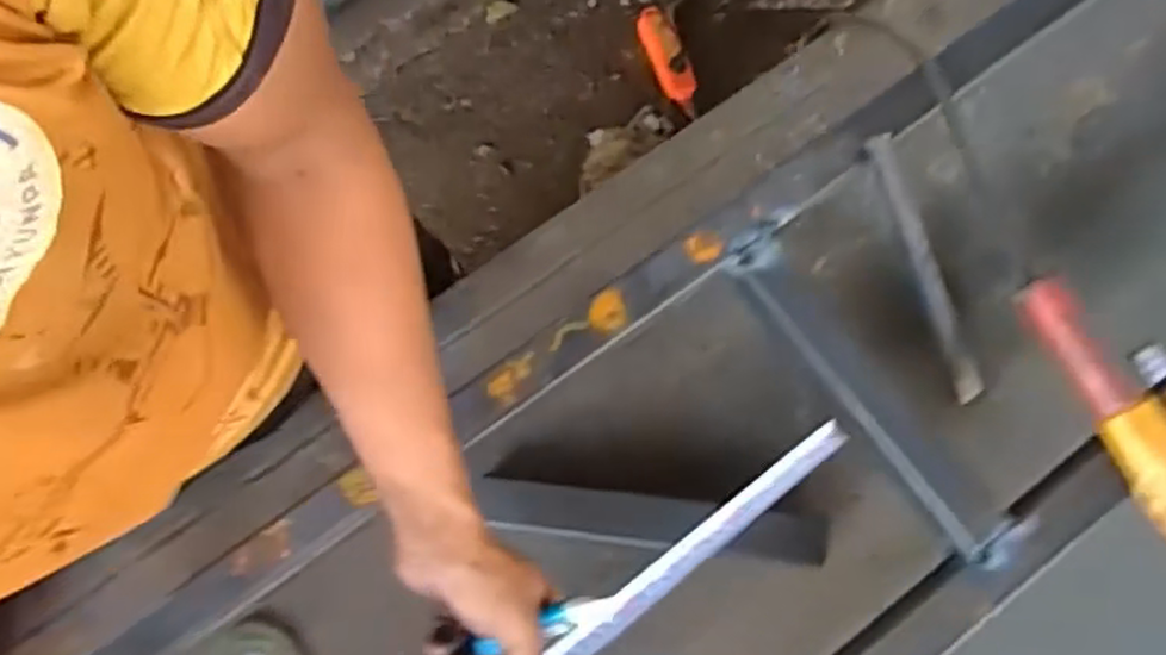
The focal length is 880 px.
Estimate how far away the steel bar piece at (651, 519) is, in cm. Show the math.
Edge pixels: (477, 499), (827, 542)
Real size: about 27.6 cm
Apparent size = sqrt((827 - 477)^2 + (542 - 499)^2) = 353 px
Distance = focal length * real size / apparent size = 880 * 27.6 / 353 = 68.8 cm
